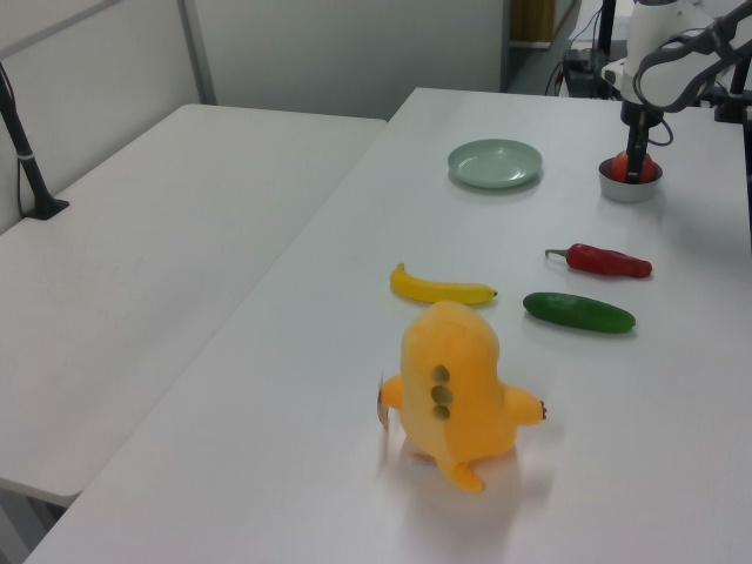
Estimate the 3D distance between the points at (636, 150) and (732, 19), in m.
0.33
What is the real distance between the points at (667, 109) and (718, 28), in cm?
14.7
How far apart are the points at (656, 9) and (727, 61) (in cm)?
17.3
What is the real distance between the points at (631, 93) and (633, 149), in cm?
10.2
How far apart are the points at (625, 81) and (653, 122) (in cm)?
9.7
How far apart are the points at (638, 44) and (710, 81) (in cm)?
13.9
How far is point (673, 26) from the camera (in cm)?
114.3
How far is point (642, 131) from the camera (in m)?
1.29
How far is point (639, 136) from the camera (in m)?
1.31
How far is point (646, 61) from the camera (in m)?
1.11
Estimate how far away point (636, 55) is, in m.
1.20
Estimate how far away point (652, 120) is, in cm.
127.8
